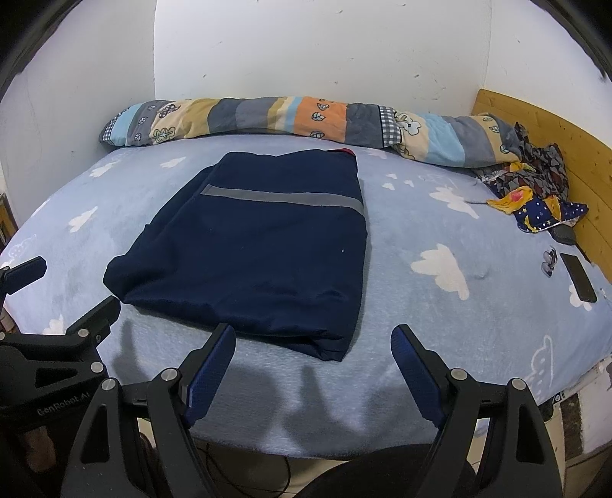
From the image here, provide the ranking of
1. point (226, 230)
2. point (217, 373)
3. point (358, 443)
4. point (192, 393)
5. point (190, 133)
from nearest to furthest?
point (192, 393)
point (217, 373)
point (358, 443)
point (226, 230)
point (190, 133)

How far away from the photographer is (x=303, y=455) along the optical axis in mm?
148

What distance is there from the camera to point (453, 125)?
0.611m

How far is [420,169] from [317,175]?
423 mm

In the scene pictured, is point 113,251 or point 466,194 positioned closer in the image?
point 113,251

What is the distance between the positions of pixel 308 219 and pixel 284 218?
2.8 centimetres

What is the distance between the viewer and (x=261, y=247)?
0.236 metres

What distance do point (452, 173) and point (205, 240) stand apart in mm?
715

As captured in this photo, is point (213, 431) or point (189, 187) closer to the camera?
point (213, 431)

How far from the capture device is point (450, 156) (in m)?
0.587

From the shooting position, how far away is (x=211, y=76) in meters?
0.889

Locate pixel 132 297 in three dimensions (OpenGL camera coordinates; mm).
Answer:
(-185, -37, -193)

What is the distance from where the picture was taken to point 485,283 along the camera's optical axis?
0.266 meters

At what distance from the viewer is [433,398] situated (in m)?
0.065

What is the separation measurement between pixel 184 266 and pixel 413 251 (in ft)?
0.937

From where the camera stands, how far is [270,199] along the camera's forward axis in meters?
0.280

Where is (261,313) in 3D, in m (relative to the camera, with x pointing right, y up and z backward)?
(-0.040, -0.042, -0.189)

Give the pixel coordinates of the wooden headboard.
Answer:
[555,130]
